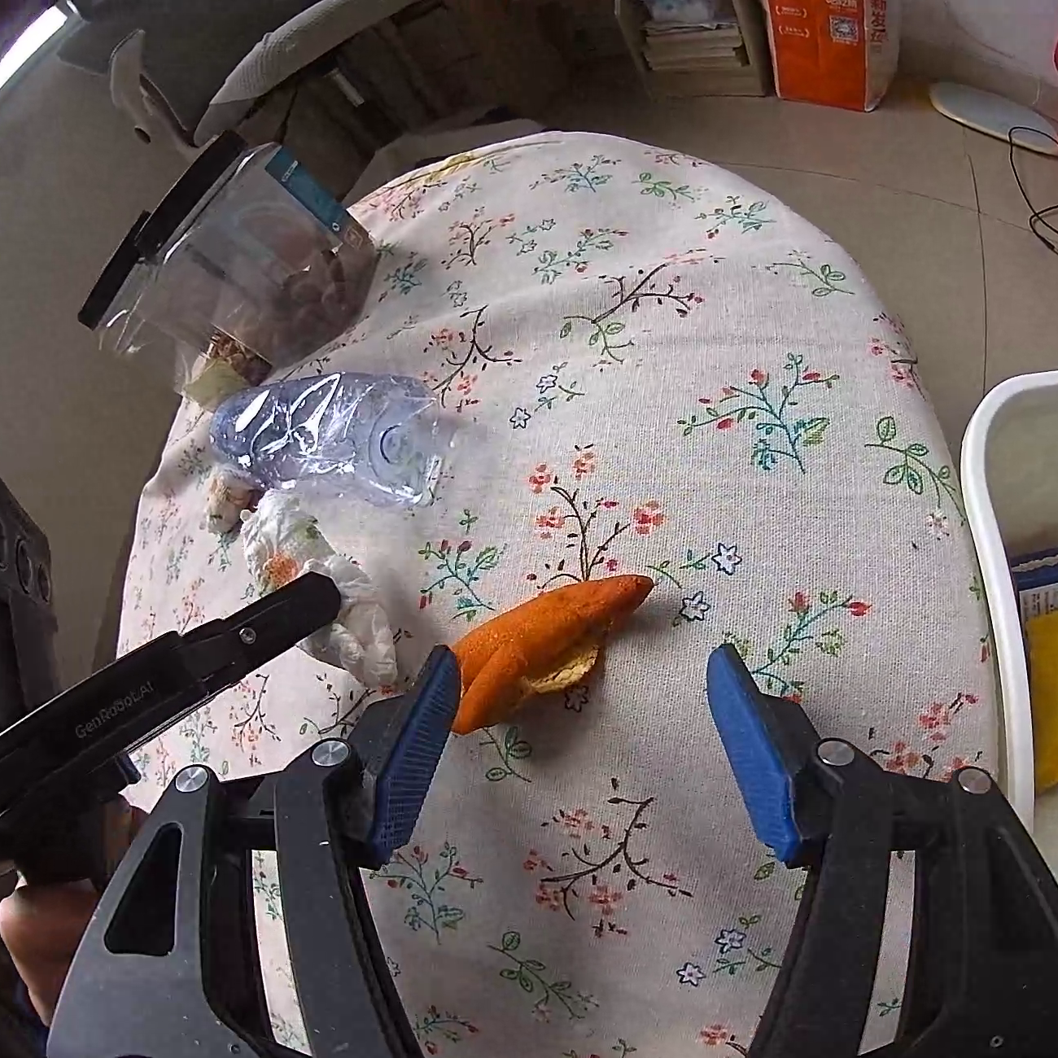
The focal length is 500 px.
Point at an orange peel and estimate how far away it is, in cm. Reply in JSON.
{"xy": [547, 640], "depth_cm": 14.9}
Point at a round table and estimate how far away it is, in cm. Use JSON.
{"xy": [669, 326], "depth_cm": 18.6}
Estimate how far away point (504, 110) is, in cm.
86.5
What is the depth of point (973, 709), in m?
0.11
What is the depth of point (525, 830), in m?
0.15
